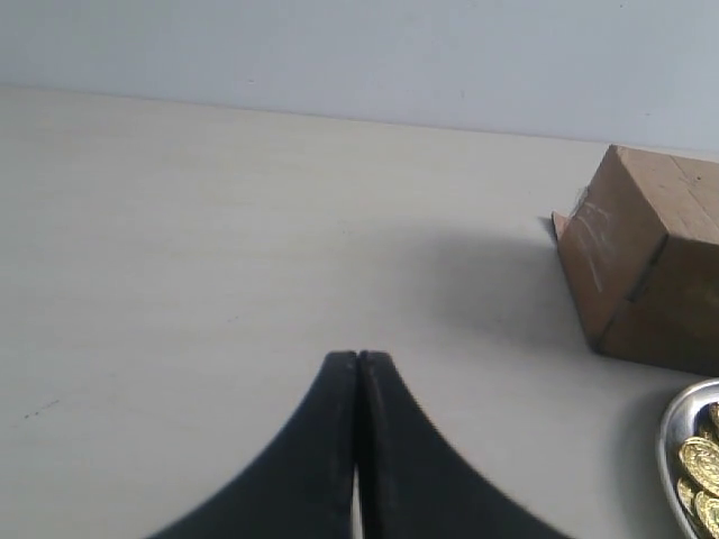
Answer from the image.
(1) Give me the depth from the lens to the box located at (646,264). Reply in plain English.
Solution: Depth: 0.349 meters.
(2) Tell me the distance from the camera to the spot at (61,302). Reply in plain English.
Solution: Around 0.368 meters.
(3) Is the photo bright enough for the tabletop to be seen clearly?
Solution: Yes, the lighting is sufficient for the tabletop to be seen clearly.
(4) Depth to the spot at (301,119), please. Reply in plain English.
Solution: I'd estimate 0.661 meters.
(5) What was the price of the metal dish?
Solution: The photo cannot show its price.
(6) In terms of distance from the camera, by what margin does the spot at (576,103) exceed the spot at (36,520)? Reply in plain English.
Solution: 0.444 meters farther.
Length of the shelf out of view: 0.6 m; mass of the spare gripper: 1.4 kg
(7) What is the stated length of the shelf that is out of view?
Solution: The stated length of the shelf is 0.6 m.
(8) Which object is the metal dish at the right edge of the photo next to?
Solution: The metal dish is next to a brown box.
